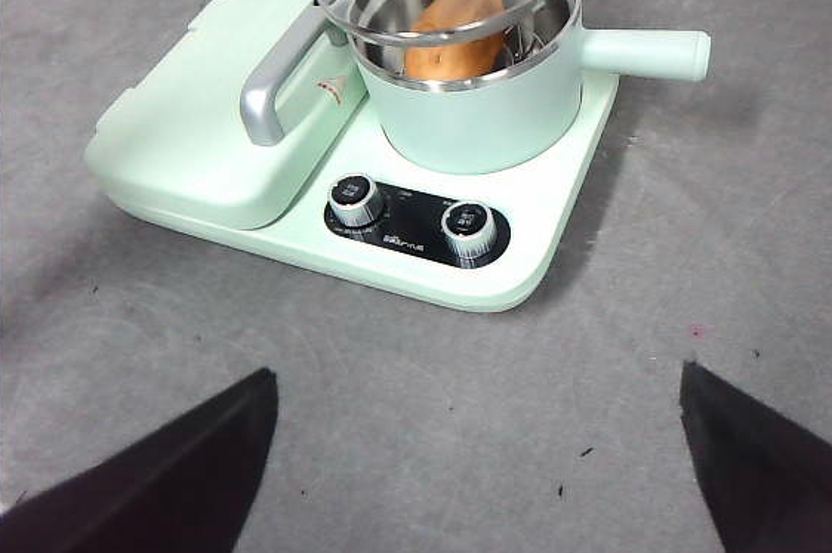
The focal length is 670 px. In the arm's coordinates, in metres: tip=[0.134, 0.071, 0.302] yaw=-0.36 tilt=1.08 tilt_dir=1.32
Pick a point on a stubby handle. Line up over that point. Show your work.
Stubby handle: at (649, 53)
Where the gripper would land: below the picture
Error right in the picture ≈ 0.076 m
Error up in the picture ≈ 0.301 m
Picture right, in the arm's axes = (cos(yaw), sin(yaw)) = (cos(-0.36), sin(-0.36)) = (0.936, -0.352)
Picture up, in the arm's axes = (-sin(yaw), cos(yaw)) = (0.352, 0.936)
Move = error right × picture right + error up × picture up = 0.076 × (0.936, -0.352) + 0.301 × (0.352, 0.936) = (0.177, 0.255) m
Goal = tip + move = (0.134, 0.071) + (0.177, 0.255) = (0.311, 0.326) m
Distance to move = √(0.177² + 0.255²) = 0.310 m
Lined up to begin with (within 0.02 m)? 0.310 ≥ 0.02, so no
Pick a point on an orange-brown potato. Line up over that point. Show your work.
Orange-brown potato: at (468, 59)
Where the gripper would land: below the picture
Error right in the picture ≈ -0.037 m
Error up in the picture ≈ 0.303 m
Picture right, in the arm's axes = (cos(yaw), sin(yaw)) = (cos(-0.36), sin(-0.36)) = (0.936, -0.352)
Picture up, in the arm's axes = (-sin(yaw), cos(yaw)) = (0.352, 0.936)
Move = error right × picture right + error up × picture up = -0.037 × (0.936, -0.352) + 0.303 × (0.352, 0.936) = (0.072, 0.297) m
Goal = tip + move = (0.134, 0.071) + (0.072, 0.297) = (0.206, 0.368) m
Distance to move = √(0.072² + 0.297²) = 0.306 m
Lined up to begin with (within 0.02 m)? 0.306 ≥ 0.02, so no
